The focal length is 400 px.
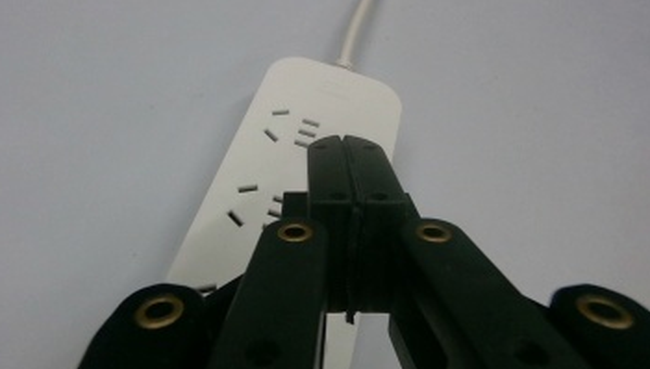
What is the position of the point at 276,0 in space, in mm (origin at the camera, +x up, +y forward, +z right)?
(129, 283, -34)

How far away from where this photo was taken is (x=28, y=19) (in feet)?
0.768

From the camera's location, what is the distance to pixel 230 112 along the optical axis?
0.221 meters

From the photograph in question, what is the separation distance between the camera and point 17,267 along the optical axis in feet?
0.523

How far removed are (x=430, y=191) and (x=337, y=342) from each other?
4.23 inches

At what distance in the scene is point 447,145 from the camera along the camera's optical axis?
23.6cm

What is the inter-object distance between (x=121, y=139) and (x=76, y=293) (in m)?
0.079

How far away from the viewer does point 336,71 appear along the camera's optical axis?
0.207 m

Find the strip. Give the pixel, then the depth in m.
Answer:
(291, 152), 0.176 m

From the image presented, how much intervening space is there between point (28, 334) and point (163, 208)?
2.75 inches

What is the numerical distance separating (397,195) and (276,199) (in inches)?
3.38

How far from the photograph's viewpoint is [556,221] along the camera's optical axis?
0.720 ft

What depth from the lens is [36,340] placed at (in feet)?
0.483

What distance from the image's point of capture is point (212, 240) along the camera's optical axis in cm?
14.9

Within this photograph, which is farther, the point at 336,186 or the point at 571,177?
the point at 571,177

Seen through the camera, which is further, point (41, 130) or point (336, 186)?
point (41, 130)

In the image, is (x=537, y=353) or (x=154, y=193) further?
(x=154, y=193)

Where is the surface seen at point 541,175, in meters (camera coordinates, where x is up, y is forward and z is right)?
(0.005, 0.236, 0.125)
